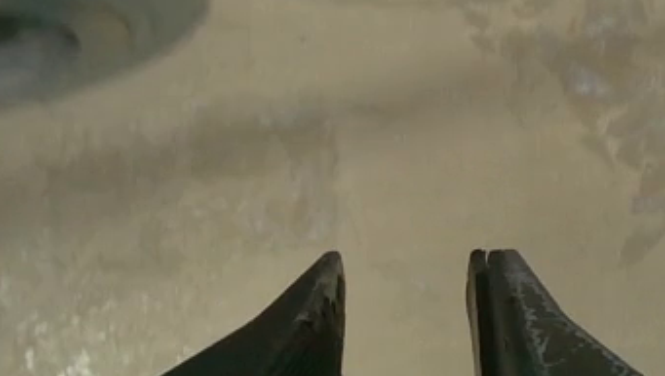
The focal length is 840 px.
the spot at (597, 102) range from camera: 17.0 inches.
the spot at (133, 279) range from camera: 16.7 inches.
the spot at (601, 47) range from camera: 17.1 inches.
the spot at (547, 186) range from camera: 16.8 inches.
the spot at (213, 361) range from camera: 3.9 inches.
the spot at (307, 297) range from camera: 4.7 inches.
